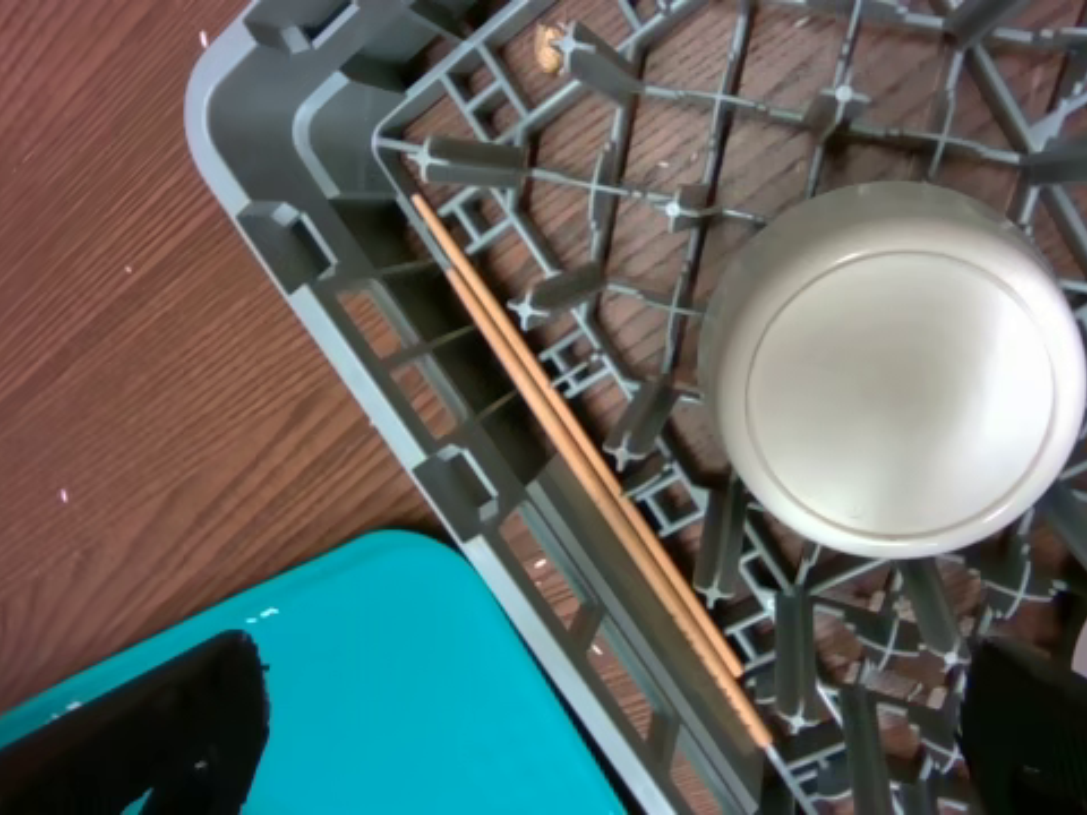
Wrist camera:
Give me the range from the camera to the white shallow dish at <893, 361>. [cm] 20 centimeters
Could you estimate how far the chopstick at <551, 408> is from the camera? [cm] 30 centimeters
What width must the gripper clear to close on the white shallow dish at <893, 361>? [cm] 10 centimeters
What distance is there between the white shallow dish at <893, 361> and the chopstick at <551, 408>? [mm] 147 millimeters
